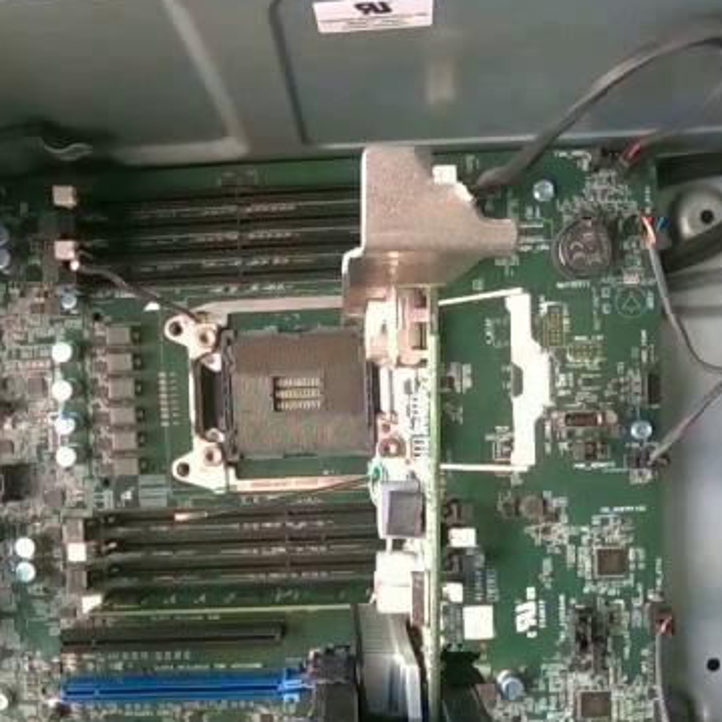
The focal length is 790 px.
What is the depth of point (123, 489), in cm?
32.0
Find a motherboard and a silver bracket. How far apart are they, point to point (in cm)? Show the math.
Motherboard: at (214, 483), depth ≈ 31.7 cm
Silver bracket: at (423, 236), depth ≈ 12.0 cm
Difference across the image ≈ 7.9 cm
Depth difference = 31.7 − 12.0 = 19.7 cm
Straight-line distance = √(difference across the image² + depth difference²) = √(7.9² + 19.7²) = 21.2 cm
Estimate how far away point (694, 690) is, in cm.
33.1
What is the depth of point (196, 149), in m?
0.304
